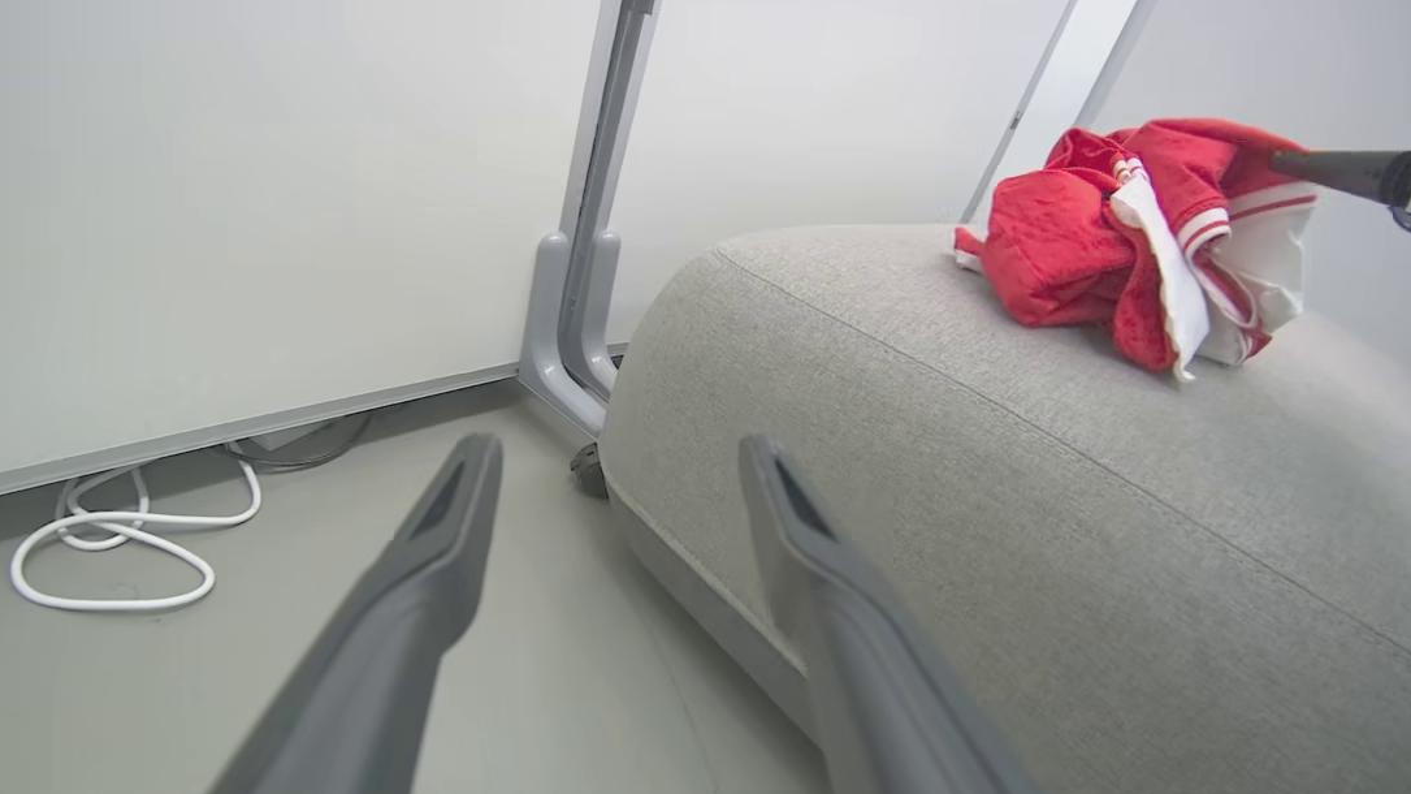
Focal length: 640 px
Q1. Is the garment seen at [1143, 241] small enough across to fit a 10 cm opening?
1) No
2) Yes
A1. 1

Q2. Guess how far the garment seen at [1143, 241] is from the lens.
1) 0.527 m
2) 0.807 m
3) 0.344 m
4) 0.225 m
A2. 3

